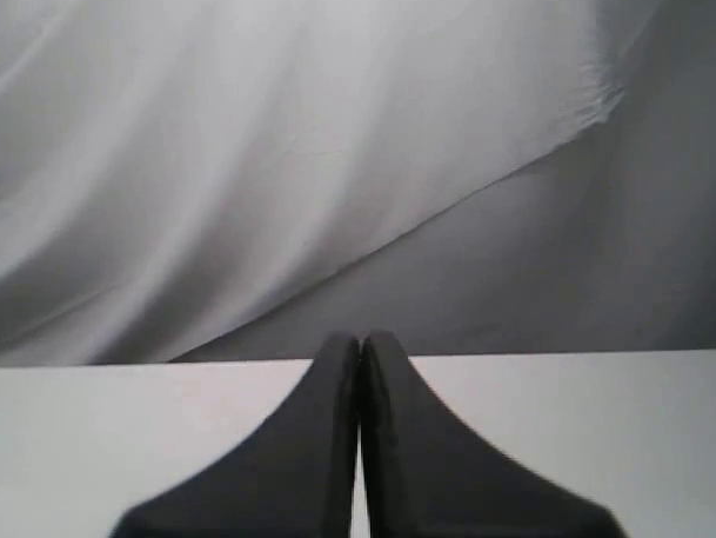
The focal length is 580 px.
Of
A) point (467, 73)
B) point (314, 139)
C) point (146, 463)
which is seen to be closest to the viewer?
point (146, 463)

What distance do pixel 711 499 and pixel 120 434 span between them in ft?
1.944

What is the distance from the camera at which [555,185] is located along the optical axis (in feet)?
2.773

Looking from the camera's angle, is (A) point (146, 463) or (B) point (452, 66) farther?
(B) point (452, 66)

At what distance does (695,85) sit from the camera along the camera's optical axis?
29.60 inches

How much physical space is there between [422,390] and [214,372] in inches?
28.47

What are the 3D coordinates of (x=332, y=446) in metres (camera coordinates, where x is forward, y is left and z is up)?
(0.073, 0.003, -0.022)

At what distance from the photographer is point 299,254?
970 millimetres

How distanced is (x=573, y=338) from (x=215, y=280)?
60.6 centimetres

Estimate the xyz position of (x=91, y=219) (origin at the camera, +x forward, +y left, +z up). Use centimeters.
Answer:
(99.7, 46.0, 8.5)

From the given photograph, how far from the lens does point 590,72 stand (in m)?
0.776

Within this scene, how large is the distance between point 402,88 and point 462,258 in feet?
0.920

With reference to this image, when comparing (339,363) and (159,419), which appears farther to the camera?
(159,419)

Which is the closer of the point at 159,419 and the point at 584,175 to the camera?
the point at 159,419

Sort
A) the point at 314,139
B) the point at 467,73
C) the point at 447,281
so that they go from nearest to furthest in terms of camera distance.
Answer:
the point at 467,73, the point at 314,139, the point at 447,281

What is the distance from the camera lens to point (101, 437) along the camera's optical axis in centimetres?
68.6

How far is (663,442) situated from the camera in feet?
1.745

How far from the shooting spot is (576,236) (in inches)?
34.16

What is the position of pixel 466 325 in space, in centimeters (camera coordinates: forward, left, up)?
(97.1, -18.0, -9.3)

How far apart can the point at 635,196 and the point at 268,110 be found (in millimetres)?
553

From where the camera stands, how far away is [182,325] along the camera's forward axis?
1.065 m

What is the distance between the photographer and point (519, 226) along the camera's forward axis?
883 mm

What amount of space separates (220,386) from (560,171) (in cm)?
55.5
